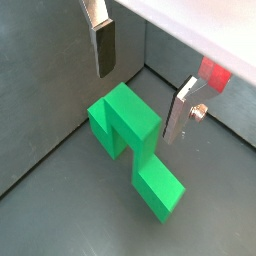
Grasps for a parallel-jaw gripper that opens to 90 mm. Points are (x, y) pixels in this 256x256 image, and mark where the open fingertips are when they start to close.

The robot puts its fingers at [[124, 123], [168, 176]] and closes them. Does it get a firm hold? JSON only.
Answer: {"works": false, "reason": "finger_hits_object"}

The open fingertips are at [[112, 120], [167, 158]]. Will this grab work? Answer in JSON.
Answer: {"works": false, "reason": "finger_hits_object"}

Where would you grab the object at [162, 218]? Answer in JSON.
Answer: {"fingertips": [[112, 165], [160, 117]]}

